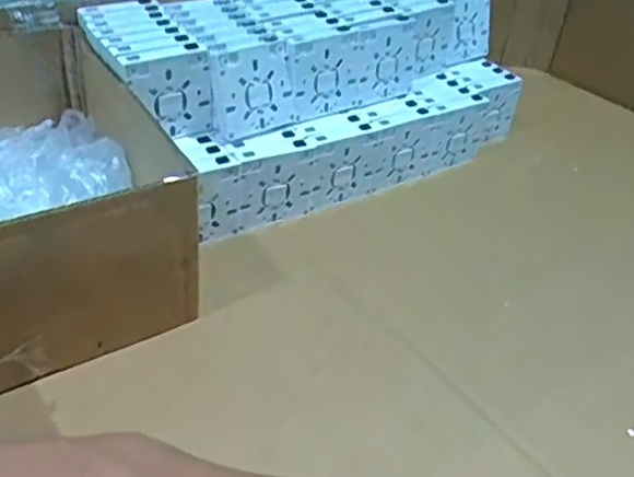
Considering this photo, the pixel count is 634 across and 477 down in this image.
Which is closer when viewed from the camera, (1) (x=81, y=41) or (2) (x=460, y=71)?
(1) (x=81, y=41)

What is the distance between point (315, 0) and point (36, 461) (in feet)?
2.160

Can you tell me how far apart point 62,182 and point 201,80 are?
0.165 m

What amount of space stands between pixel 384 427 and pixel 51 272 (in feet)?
0.905

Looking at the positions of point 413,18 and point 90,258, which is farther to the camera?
point 413,18

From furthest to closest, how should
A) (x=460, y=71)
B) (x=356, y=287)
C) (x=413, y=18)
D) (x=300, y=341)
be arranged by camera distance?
(x=460, y=71) > (x=413, y=18) > (x=356, y=287) > (x=300, y=341)

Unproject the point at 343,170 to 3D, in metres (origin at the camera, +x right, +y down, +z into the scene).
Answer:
(0.030, -0.075, 0.738)

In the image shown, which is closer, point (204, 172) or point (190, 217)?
point (190, 217)

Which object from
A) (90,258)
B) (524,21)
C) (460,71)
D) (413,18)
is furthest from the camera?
(524,21)

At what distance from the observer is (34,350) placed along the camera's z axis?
0.503 metres

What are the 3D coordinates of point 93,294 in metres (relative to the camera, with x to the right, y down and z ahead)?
(-0.171, 0.043, 0.512)

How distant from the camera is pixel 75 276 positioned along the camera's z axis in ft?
1.623

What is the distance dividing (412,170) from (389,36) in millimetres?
161

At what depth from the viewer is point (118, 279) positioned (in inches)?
20.32

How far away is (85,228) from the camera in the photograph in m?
0.474

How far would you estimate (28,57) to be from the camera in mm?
700

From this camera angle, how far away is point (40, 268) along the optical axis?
47.3 cm

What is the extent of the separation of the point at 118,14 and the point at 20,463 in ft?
1.831

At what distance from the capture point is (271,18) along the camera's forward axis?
2.364 ft

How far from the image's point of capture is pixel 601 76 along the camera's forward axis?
1024 millimetres

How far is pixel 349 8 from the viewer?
30.01 inches

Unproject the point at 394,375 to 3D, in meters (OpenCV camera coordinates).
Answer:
(0.061, 0.109, 0.531)

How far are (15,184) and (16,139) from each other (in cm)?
17.4
